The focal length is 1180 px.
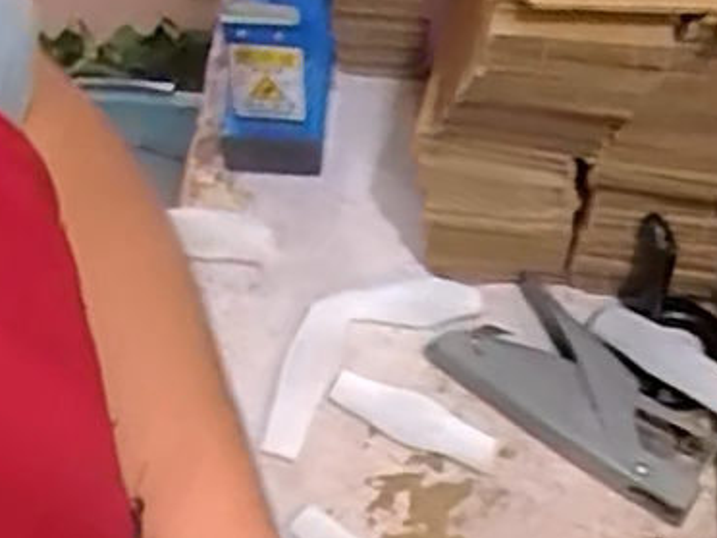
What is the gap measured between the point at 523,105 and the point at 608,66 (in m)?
0.047

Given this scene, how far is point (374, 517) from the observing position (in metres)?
0.586

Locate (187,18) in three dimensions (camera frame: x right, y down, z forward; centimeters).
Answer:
(-29.5, -43.3, 207.6)

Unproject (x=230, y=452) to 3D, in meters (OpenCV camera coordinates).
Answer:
(-0.042, 0.060, 0.391)

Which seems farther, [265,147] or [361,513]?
[265,147]

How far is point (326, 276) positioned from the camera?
663mm

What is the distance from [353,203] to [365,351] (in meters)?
0.104

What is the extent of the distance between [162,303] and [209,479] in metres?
0.060

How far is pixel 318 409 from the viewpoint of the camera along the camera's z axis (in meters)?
0.620

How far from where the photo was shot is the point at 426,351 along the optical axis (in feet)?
2.076

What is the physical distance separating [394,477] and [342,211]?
174 mm

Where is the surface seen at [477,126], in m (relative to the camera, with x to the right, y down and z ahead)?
(0.056, -0.067, 0.560)

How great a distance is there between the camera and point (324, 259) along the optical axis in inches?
26.59

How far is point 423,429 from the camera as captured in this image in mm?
604

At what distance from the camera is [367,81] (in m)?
0.754

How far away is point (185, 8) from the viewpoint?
6.889 feet

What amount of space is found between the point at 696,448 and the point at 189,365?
0.307 m

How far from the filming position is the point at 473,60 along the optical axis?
510 mm

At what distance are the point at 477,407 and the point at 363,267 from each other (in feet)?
0.348

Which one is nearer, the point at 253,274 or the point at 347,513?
the point at 347,513

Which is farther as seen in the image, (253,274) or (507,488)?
(253,274)
